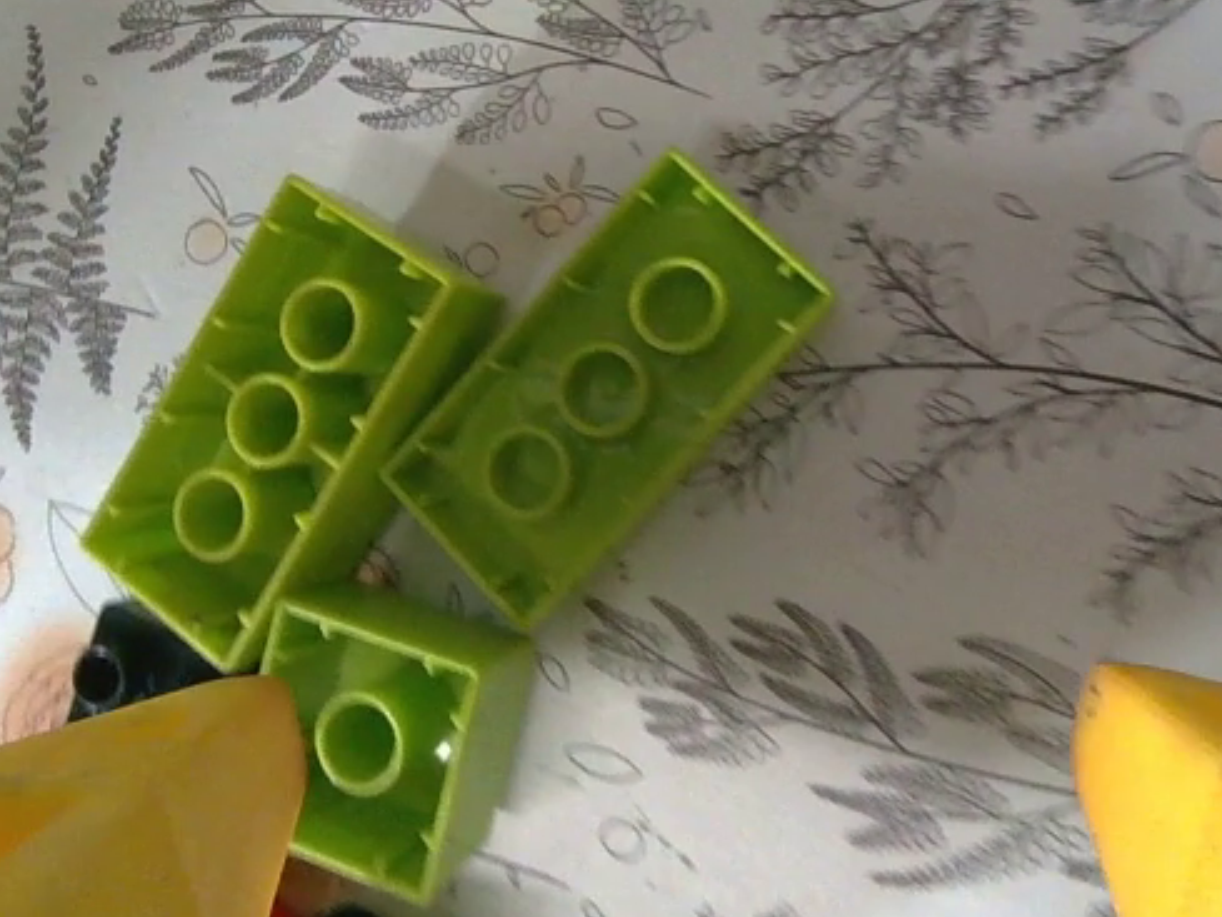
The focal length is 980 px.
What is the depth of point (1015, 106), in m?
0.138
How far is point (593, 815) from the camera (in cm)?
14.4
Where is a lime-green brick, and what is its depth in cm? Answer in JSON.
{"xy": [411, 690], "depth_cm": 13.2}
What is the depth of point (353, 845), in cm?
12.9
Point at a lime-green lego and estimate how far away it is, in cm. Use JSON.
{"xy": [601, 396], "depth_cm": 13.9}
